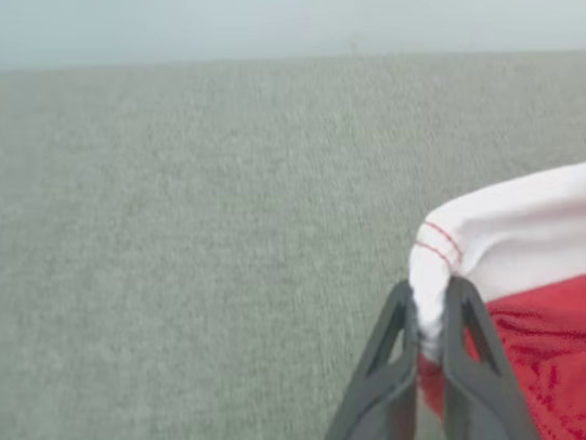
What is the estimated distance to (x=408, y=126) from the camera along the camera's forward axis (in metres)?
0.234

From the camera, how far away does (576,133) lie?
0.221m

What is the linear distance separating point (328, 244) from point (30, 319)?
0.092 m

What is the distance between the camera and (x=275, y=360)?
0.155 metres

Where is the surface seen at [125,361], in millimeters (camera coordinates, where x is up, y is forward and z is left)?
(-40, 161, 46)

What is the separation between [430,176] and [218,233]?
8.3cm

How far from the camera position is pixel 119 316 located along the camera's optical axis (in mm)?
173

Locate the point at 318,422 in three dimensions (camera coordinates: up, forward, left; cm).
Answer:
(-5.4, 14.0, -0.7)

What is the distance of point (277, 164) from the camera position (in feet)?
0.725

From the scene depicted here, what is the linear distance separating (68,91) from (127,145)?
6.1 centimetres

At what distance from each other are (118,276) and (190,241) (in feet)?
0.081

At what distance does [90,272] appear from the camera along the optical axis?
0.188m

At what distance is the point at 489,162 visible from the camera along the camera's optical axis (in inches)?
8.27

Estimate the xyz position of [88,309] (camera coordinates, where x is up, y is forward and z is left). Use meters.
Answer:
(-0.028, 0.176, 0.060)

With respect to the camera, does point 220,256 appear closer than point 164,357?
No

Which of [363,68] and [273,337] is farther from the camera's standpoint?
[363,68]

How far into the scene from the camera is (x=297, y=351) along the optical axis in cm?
15.6

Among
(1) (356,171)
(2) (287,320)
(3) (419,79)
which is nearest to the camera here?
(2) (287,320)

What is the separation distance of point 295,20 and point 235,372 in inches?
14.05

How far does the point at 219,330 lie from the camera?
16.5 centimetres

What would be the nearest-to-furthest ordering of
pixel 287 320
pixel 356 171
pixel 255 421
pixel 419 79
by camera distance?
1. pixel 255 421
2. pixel 287 320
3. pixel 356 171
4. pixel 419 79

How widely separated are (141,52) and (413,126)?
30.1cm

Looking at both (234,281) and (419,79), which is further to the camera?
(419,79)
